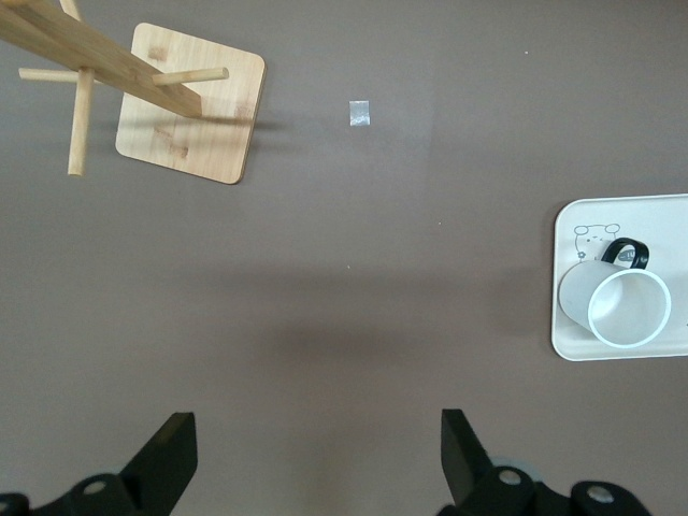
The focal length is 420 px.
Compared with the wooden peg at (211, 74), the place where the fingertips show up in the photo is lower.
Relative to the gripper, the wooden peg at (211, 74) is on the left.
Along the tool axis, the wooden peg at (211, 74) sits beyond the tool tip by 218 mm.
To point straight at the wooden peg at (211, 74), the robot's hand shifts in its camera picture up.
